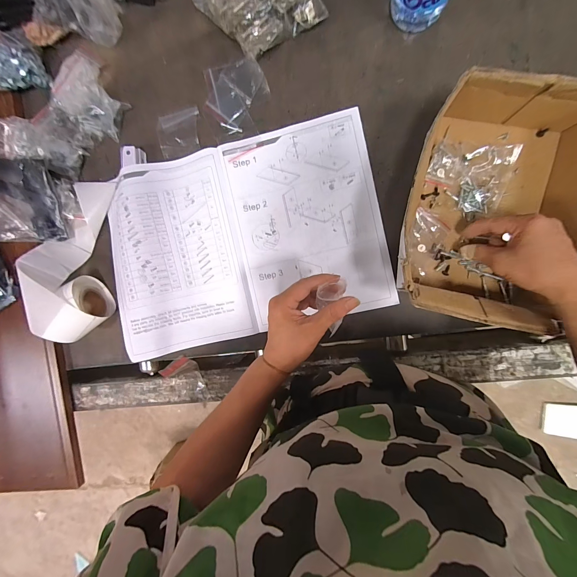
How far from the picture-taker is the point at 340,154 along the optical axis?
1.333 feet

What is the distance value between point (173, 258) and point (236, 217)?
0.119 m

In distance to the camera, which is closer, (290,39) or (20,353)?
(290,39)

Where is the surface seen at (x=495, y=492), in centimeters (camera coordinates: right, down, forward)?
(11.8, 11.6, 16.2)

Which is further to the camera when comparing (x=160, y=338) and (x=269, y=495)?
(x=160, y=338)

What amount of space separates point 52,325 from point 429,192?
560mm

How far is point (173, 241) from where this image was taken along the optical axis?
1.448 ft

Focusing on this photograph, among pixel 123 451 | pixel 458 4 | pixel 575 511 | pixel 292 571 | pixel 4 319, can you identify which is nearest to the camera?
pixel 292 571

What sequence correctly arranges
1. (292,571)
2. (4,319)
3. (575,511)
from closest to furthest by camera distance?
(292,571)
(575,511)
(4,319)

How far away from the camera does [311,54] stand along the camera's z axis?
0.407m

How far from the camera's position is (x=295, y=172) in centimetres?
41.5

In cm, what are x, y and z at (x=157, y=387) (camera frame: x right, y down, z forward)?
(-21.5, 16.3, 46.7)

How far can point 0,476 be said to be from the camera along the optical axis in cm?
49.2

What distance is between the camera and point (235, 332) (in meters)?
0.435

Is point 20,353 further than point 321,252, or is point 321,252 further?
point 20,353

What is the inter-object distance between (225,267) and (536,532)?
15.42 inches

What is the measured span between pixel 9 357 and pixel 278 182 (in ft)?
1.785

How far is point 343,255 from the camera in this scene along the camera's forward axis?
1.350 feet

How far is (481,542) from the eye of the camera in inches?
5.32

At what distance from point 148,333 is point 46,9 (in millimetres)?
477

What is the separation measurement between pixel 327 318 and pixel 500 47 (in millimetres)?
434

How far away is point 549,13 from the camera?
0.368 metres

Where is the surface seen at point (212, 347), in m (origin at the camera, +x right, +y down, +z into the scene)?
(-0.121, 0.093, 0.452)
